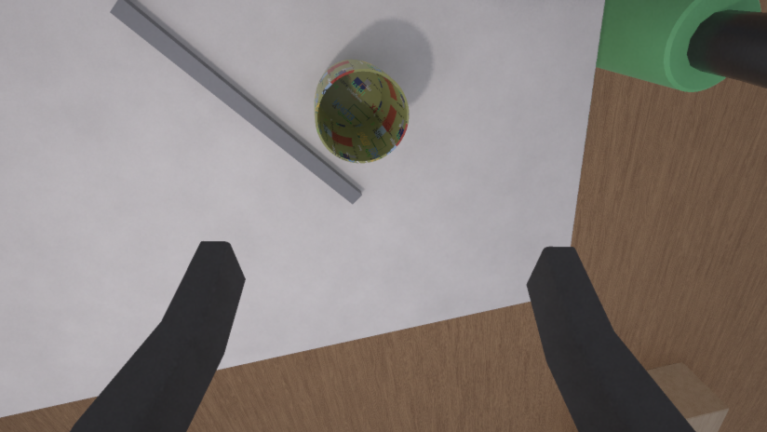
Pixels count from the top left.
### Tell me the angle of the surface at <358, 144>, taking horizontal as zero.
about 87 degrees

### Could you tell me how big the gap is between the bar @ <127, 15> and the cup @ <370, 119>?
about 30 millimeters

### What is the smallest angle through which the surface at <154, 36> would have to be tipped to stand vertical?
about 90 degrees

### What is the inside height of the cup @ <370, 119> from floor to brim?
about 74 millimeters

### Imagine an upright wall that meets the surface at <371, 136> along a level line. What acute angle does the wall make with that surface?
about 4 degrees

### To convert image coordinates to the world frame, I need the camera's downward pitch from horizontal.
about 59 degrees

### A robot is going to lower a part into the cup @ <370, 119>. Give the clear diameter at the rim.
about 64 millimeters

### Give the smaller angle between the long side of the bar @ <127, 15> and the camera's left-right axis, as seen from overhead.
about 45 degrees

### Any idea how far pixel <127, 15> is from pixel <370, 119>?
about 196 millimeters

